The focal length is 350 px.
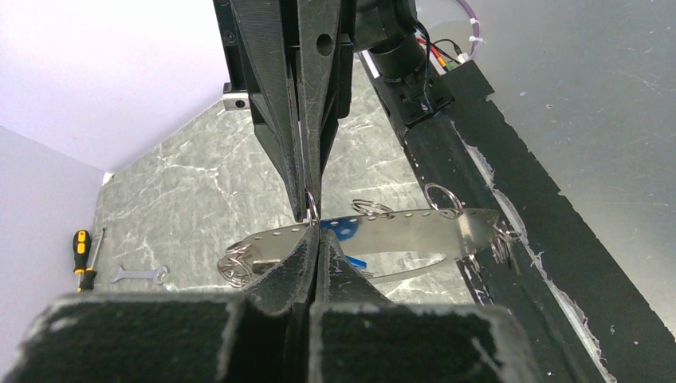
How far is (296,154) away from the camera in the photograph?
0.526 feet

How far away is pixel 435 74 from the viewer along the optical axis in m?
0.458

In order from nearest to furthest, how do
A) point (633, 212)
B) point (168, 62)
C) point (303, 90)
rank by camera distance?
point (303, 90), point (633, 212), point (168, 62)

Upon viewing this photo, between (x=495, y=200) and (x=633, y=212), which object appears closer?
(x=633, y=212)

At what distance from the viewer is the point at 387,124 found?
0.475 meters

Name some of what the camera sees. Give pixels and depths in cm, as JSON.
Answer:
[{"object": "black strip", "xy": [510, 159], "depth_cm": 36.7}]

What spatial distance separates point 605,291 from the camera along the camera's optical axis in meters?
0.283

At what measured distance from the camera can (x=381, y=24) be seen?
378mm

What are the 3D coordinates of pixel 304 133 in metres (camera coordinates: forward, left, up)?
(0.161, 0.015, 0.028)

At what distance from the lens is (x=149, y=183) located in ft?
2.402

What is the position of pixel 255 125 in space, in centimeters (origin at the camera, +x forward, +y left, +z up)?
(20.9, 5.0, 4.1)

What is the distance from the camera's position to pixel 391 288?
37.8cm

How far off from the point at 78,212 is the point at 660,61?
3.357ft

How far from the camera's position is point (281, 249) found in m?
0.178

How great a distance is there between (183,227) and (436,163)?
0.447m

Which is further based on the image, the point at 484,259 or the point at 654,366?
the point at 484,259

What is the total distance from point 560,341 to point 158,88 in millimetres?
810

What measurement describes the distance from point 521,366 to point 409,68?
0.472 m
